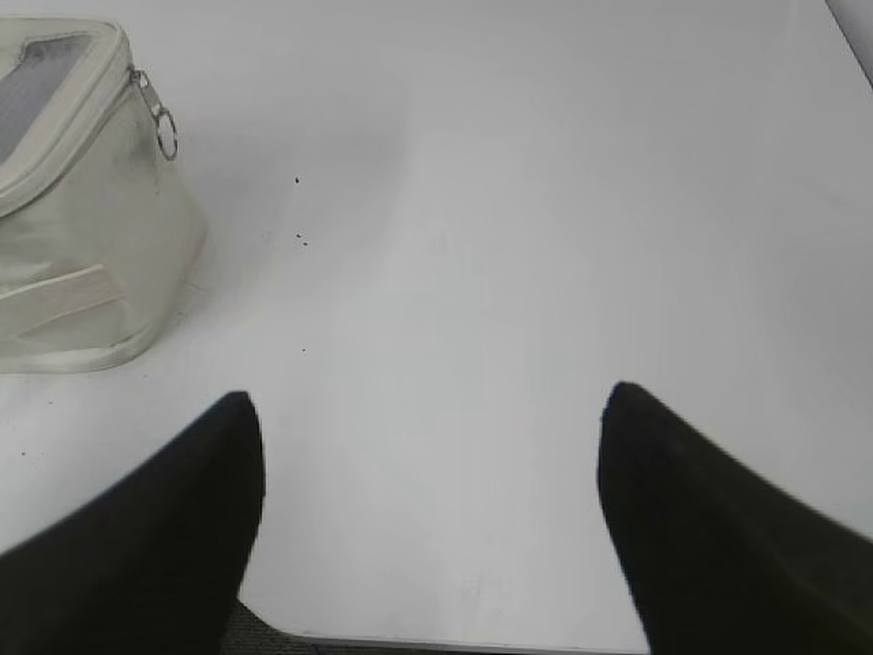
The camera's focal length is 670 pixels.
1. Is the bag at column 82, row 232 less than 0.1 m from where the fingers end?
no
